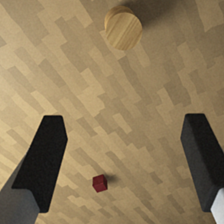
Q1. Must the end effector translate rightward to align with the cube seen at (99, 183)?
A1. No

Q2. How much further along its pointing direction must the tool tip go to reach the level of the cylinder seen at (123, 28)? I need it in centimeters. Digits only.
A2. 13.2

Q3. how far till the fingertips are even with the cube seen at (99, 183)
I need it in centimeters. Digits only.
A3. 13.6

